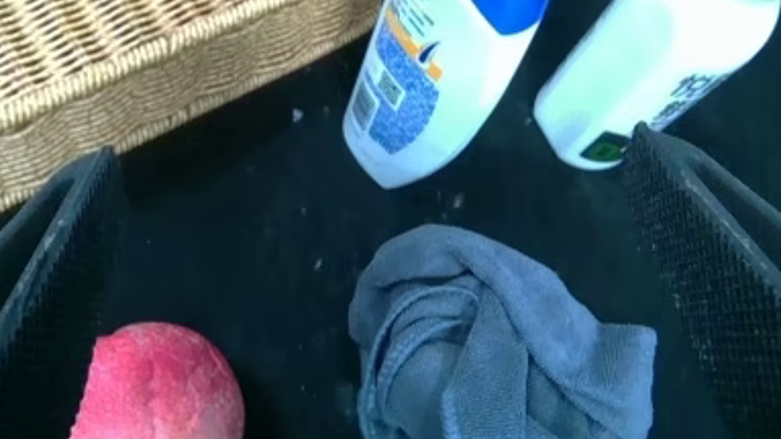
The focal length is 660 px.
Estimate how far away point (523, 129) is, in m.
0.351
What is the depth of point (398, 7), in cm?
23.6
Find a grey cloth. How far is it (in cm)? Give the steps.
Position in the image: (506, 380)
Opposite edges: (363, 383), (650, 375)
Size in the image = sqrt((650 - 363)^2 + (383 - 375)^2) = 287 px
Physical size ≈ 10.7 cm
Distance = focal length * physical size / size in the image = 660 * 10.7 / 287 = 24.6 cm
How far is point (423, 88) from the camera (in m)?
0.248
